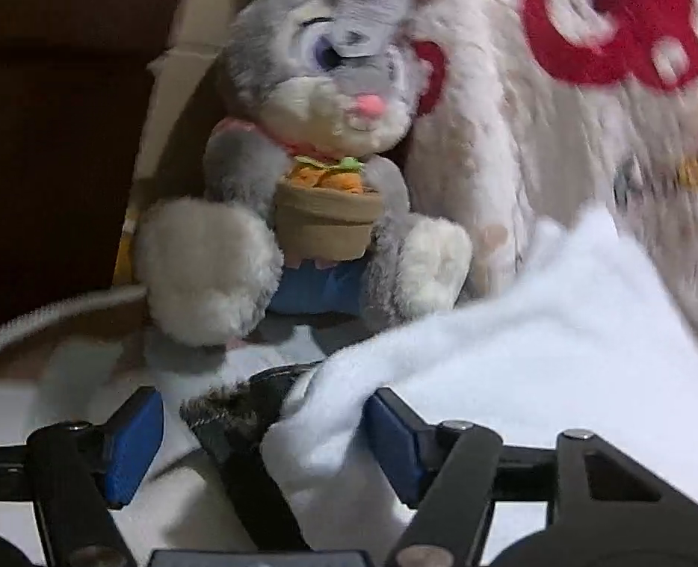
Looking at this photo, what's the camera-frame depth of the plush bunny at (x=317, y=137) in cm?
48.2
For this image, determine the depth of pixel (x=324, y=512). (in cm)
14.4
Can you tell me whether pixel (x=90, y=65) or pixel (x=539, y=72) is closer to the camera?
pixel (x=90, y=65)
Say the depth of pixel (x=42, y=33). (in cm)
21.8
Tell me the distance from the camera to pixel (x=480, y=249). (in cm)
57.0
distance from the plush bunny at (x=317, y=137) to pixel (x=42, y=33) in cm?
28.8
